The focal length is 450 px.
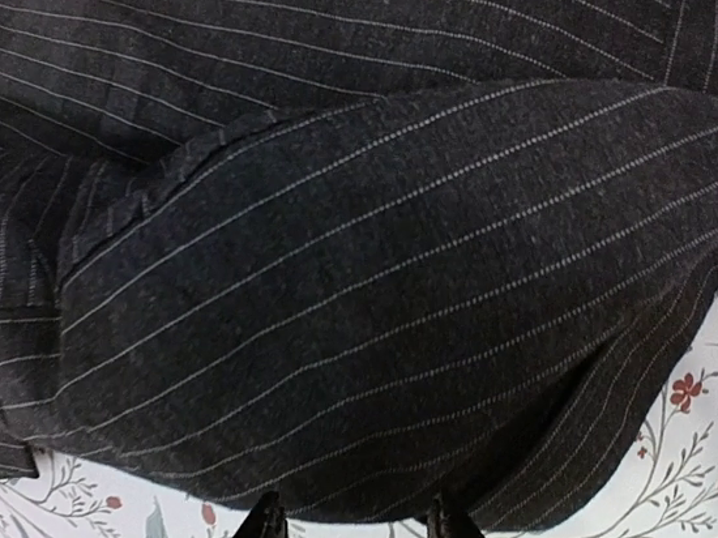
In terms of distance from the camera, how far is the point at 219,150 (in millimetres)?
100

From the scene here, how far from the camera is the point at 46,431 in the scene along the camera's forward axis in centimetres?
10.1

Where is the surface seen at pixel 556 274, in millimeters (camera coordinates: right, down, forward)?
(39, 1, 83)

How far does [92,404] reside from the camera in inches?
3.83

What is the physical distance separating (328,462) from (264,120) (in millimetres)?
80

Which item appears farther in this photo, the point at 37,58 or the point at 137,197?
the point at 37,58

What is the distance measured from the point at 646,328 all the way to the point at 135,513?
20.0 cm

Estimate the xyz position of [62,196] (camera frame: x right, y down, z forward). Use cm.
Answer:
(-9.3, -2.3, 11.7)

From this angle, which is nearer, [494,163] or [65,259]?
[494,163]

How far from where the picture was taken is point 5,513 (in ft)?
0.549

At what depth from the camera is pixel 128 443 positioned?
0.099 m

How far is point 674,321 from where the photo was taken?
0.105 meters

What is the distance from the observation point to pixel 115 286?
0.099 meters

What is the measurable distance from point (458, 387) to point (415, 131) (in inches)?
2.10

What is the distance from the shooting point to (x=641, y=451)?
0.123m

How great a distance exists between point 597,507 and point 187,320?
0.144m

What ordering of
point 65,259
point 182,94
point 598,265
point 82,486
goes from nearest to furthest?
point 598,265
point 65,259
point 182,94
point 82,486

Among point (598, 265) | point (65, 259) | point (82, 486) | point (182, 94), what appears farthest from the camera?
point (82, 486)

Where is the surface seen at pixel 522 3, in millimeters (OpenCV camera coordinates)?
(43, -69, 97)

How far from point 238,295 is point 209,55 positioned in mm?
90

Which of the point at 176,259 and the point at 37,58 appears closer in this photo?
the point at 176,259

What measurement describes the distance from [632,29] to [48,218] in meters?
0.173

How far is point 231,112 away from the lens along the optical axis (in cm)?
13.2
